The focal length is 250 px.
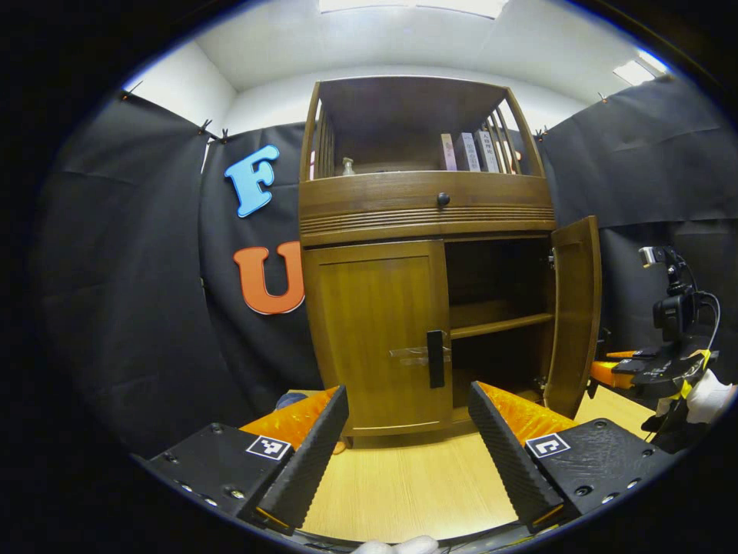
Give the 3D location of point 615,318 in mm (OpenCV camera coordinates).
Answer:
(1175, 229, 725)

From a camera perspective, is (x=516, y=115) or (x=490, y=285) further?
(x=490, y=285)

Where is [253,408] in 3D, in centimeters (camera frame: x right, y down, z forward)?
(-57.0, 67.1, 90.2)

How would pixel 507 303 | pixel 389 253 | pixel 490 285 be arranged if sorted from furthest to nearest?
pixel 490 285
pixel 507 303
pixel 389 253

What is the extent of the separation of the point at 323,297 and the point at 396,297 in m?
0.137

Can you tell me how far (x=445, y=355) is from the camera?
1.485 feet

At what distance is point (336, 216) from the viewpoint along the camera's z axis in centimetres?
44.9

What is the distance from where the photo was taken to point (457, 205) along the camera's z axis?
0.439 m

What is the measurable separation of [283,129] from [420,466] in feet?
4.759

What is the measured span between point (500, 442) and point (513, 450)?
0.017 meters

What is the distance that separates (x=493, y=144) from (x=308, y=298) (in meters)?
0.743

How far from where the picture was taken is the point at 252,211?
34.84 inches

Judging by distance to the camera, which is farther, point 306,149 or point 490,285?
point 490,285

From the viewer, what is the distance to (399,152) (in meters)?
0.780

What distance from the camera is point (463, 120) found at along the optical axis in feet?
2.103

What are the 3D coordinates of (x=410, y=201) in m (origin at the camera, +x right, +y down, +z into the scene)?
(0.076, -0.163, 0.444)

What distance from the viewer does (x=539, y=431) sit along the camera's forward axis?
0.067m

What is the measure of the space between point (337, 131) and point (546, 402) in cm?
112.8

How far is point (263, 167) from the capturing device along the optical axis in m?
0.876

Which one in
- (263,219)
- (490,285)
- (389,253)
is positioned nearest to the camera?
(389,253)

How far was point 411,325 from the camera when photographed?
45.6 centimetres

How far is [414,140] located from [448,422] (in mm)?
1024

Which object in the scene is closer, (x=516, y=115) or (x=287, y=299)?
(x=516, y=115)
